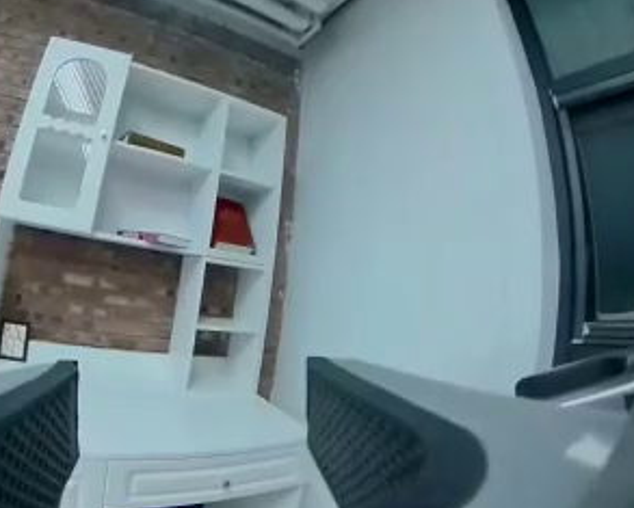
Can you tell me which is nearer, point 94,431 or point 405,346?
point 94,431

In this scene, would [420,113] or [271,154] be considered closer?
[420,113]

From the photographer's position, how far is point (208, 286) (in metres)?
1.43

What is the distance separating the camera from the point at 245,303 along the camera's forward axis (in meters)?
1.36

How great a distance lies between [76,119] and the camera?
2.549ft

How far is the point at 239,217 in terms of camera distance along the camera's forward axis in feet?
4.46

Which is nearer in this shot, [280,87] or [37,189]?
[37,189]

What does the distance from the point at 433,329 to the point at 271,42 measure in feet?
5.60

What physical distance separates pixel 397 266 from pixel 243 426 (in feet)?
2.51

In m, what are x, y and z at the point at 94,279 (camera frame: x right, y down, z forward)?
(-0.857, 0.130, 1.092)

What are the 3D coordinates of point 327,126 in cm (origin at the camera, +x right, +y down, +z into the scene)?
(7.7, -64.9, 164.2)

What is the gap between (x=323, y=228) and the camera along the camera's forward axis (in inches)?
62.65

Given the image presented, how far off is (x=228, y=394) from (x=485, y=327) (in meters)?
0.88

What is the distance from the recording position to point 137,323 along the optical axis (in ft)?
4.00

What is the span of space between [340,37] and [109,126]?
1.36 m

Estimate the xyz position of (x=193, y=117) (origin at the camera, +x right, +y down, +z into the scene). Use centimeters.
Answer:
(-52.6, -60.9, 129.7)

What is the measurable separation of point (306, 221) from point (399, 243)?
0.56 meters

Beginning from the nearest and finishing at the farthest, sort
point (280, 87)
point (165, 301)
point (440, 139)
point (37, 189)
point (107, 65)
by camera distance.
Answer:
1. point (37, 189)
2. point (107, 65)
3. point (440, 139)
4. point (165, 301)
5. point (280, 87)

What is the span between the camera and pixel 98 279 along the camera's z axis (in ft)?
3.62

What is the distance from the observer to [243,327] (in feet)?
4.12

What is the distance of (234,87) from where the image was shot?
5.035 feet

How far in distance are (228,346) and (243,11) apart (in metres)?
1.68

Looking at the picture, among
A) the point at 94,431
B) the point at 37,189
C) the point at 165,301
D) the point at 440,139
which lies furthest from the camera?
the point at 165,301
